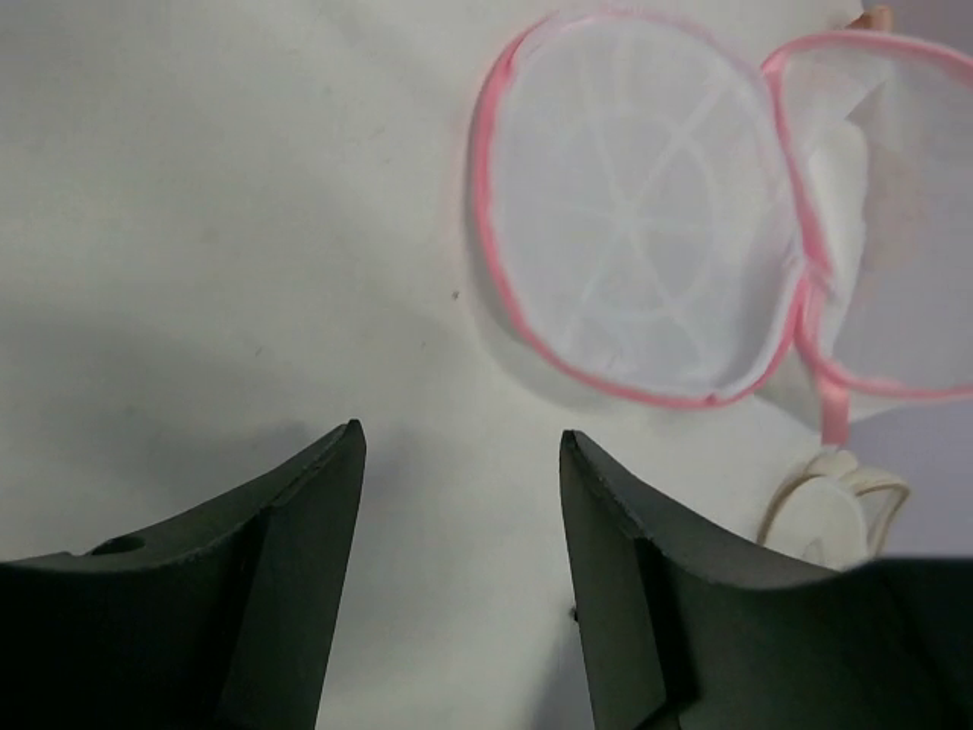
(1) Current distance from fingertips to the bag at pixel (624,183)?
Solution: 0.173 meters
